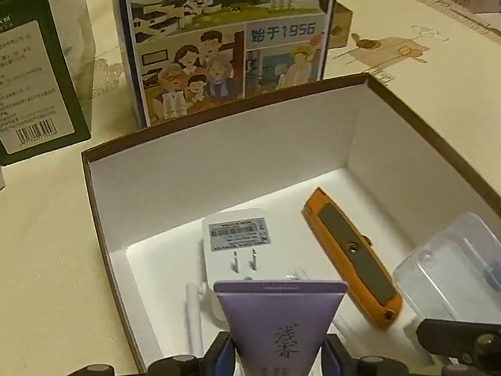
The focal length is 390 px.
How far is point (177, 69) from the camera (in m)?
0.350
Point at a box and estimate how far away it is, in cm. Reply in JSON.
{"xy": [18, 45], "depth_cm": 28.4}
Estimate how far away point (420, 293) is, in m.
0.182
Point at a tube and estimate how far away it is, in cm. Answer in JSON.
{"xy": [280, 321], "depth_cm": 13.3}
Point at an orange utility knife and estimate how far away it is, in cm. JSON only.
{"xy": [349, 251], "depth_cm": 32.3}
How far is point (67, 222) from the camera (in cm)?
34.6
